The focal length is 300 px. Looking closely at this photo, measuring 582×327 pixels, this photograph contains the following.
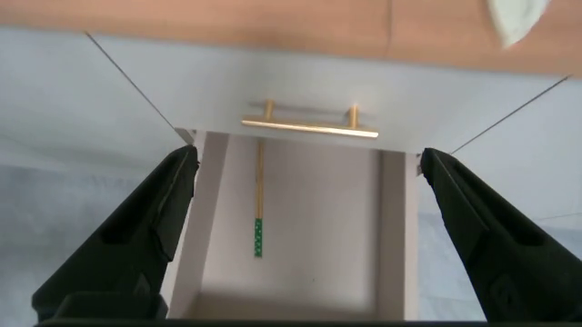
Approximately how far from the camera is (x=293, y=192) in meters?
0.569

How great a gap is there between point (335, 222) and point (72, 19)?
468 mm

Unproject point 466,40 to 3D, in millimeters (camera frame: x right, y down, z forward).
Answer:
(114, -79, 194)

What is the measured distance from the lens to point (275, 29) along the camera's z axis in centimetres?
19.7

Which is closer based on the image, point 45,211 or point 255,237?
point 255,237

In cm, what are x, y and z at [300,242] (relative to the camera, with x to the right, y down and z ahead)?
(1.7, 15.0, 54.9)

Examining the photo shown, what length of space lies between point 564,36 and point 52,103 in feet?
1.637

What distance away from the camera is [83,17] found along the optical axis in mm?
199

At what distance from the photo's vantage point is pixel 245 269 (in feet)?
1.786

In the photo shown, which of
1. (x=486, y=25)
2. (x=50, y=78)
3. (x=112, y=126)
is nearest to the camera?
(x=486, y=25)

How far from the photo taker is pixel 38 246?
2.889 feet

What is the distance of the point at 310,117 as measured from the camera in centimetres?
32.3

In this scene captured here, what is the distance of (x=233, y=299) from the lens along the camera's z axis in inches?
20.98

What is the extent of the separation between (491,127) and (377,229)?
11.31 inches

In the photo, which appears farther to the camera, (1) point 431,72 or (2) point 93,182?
(2) point 93,182

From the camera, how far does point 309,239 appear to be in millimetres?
549

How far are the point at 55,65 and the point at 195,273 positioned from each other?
358mm

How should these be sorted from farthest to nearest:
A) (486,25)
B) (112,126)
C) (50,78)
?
(112,126), (50,78), (486,25)

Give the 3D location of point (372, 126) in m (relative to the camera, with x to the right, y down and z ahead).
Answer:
(0.089, -0.038, 0.328)

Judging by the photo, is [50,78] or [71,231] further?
[71,231]

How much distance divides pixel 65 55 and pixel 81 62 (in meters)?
0.012

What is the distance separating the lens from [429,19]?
0.200m

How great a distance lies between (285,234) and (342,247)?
0.350 feet
